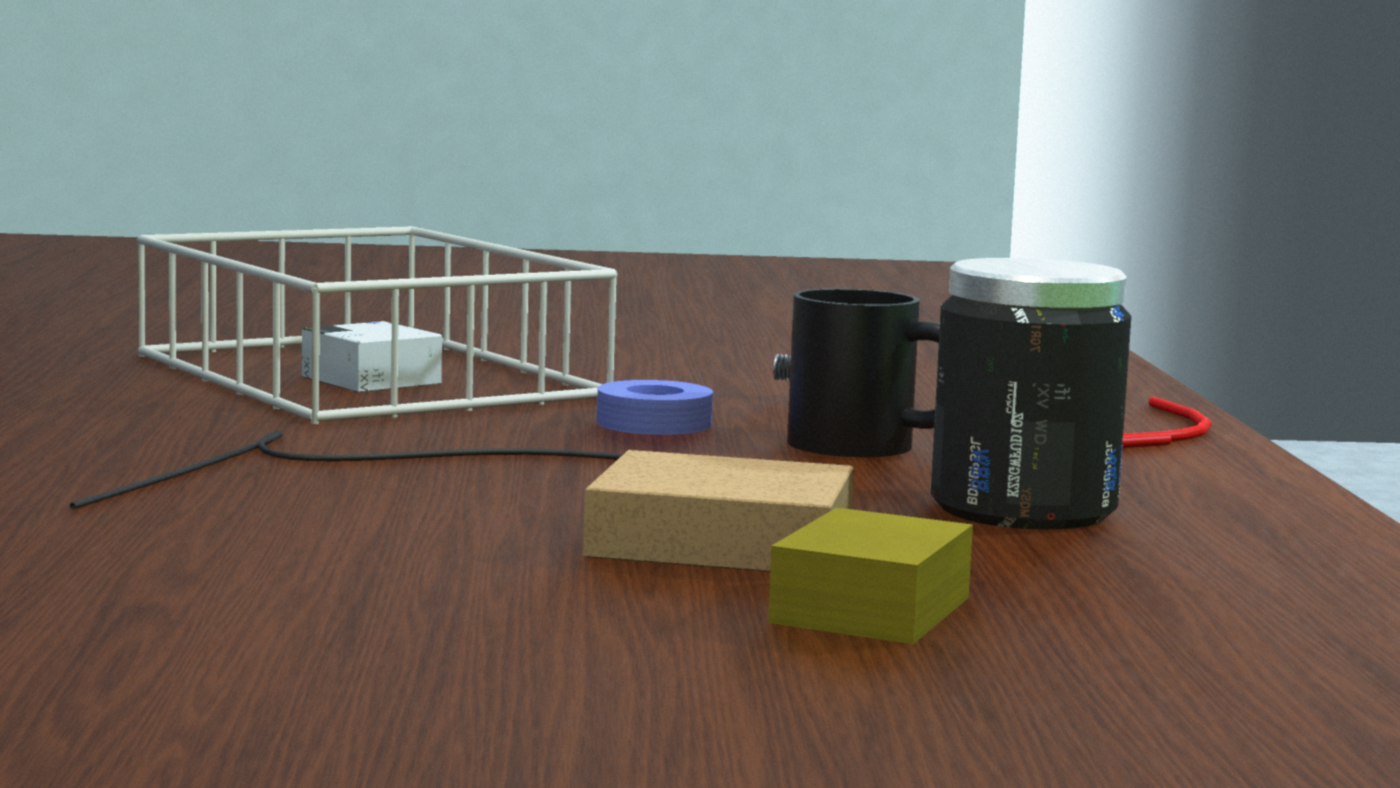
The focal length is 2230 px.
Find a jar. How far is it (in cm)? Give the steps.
Pixel: (1031, 393)
Opposite edges: (1022, 528), (1039, 259)
Size in pixels = sqrt((1039 - 1022)^2 + (528 - 259)^2) = 270 px
Physical size ≈ 12.5 cm
Distance = focal length * physical size / size in pixels = 2230 * 12.5 / 270 = 103.2 cm
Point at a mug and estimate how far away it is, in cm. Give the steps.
Pixel: (855, 372)
Opposite edges: (790, 370), (915, 375)
Size in pixels = sqrt((915 - 790)^2 + (375 - 370)^2) = 125 px
Physical size ≈ 6.6 cm
Distance = focal length * physical size / size in pixels = 2230 * 6.6 / 125 = 117.7 cm
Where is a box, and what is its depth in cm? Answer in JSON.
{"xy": [369, 356], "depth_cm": 129.7}
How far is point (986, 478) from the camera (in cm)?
100.9
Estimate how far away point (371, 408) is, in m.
1.216
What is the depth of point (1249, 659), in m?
0.818
